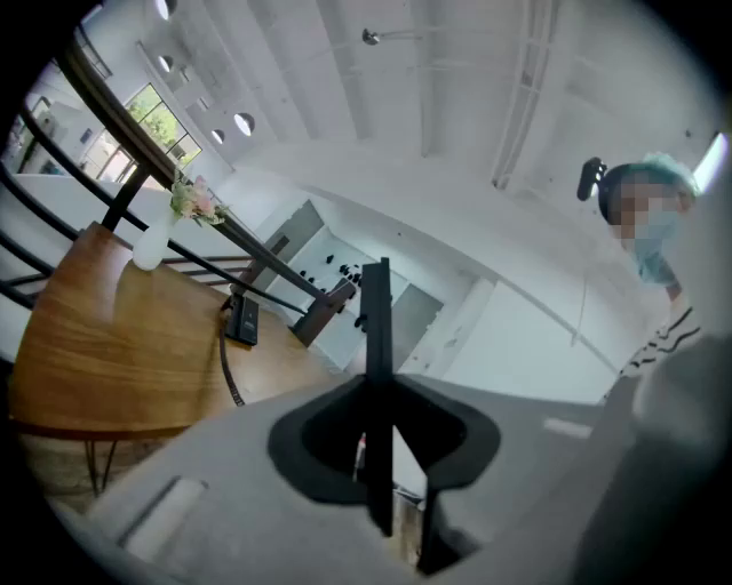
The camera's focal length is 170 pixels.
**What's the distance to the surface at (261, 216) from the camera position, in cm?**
approx. 329 cm

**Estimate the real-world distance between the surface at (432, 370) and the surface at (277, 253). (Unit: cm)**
approx. 292 cm

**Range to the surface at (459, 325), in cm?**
approx. 241 cm

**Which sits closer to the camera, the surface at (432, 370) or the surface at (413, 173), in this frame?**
the surface at (432, 370)

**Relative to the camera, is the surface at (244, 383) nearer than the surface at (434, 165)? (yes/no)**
yes

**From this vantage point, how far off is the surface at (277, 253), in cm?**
approx. 257 cm

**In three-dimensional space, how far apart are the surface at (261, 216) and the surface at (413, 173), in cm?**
approx. 328 cm

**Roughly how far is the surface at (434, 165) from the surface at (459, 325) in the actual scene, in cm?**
approx. 265 cm

